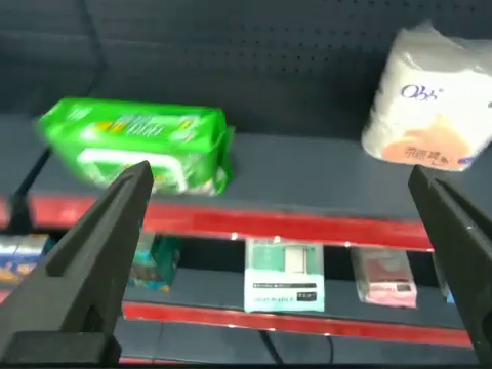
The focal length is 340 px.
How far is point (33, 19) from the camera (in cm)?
59.9
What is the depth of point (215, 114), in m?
0.376
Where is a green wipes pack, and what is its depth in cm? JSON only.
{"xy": [135, 144], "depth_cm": 36.9}
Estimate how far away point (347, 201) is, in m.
0.431
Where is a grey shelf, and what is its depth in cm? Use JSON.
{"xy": [319, 165], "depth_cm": 47.2}
